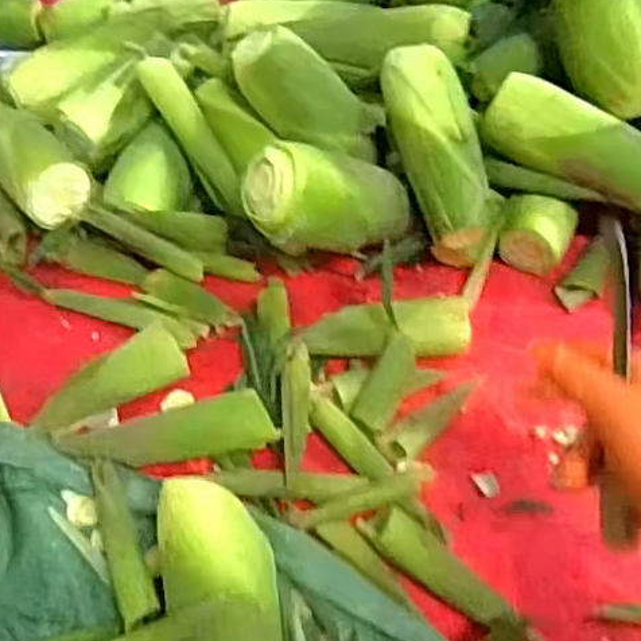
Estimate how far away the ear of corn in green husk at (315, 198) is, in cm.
67.3
